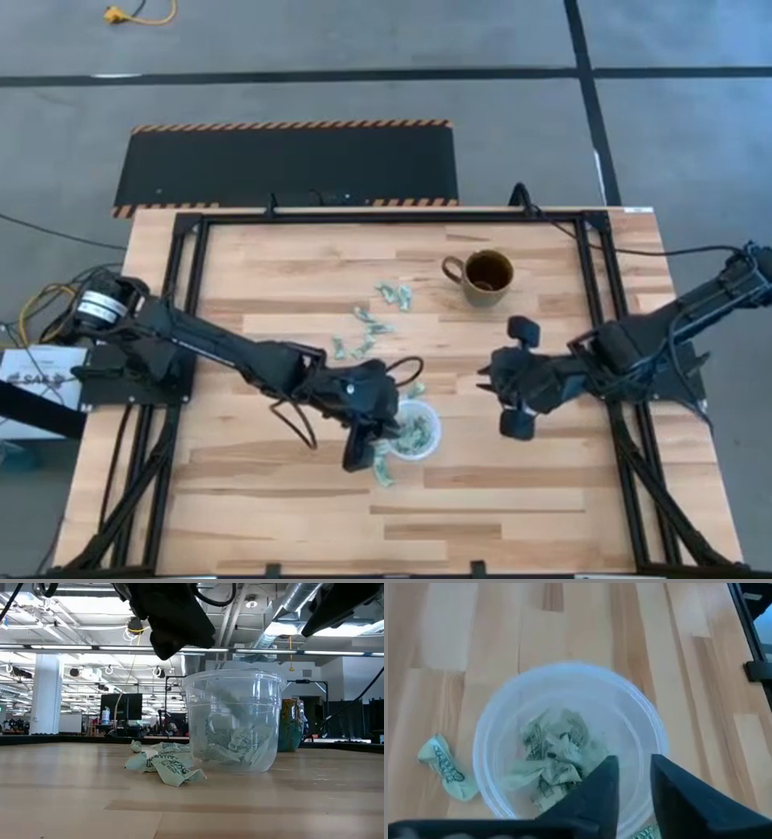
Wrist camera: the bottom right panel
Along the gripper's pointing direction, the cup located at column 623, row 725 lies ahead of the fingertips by 7.7 centimetres.
